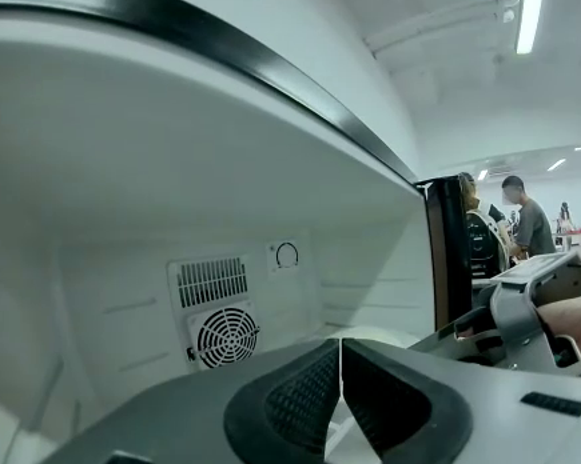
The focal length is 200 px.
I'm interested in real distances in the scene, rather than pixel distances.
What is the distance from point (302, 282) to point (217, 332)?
16.1cm

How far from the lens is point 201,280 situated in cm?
23.4

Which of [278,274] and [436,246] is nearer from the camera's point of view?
[436,246]

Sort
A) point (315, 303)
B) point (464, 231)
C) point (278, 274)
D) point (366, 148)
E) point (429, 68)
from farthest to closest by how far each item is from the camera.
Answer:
point (429, 68), point (315, 303), point (278, 274), point (464, 231), point (366, 148)

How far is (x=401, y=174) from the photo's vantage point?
15.0 cm

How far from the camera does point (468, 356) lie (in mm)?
102

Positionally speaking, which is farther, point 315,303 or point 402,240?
point 315,303

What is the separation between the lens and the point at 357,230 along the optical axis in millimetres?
286

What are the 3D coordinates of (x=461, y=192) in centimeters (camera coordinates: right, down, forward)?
(22.3, -5.8, 20.6)

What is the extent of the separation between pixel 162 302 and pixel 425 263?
0.315 meters

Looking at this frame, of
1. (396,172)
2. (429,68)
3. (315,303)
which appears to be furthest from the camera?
(429,68)

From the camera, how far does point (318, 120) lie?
76 millimetres

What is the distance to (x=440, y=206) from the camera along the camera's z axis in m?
0.220

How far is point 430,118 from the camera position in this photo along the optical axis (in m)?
2.283

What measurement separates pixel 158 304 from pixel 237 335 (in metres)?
0.102

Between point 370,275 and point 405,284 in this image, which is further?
point 370,275

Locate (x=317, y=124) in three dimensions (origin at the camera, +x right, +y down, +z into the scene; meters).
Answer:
(0.009, -0.043, 0.075)

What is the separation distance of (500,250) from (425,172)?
216.1 cm

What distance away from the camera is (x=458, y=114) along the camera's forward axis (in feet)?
6.585

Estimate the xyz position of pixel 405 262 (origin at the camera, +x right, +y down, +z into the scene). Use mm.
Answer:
(153, 40, 239)

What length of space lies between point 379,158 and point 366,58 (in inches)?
67.61

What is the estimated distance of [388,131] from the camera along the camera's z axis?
126.4 cm

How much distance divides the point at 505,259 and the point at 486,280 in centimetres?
16.5
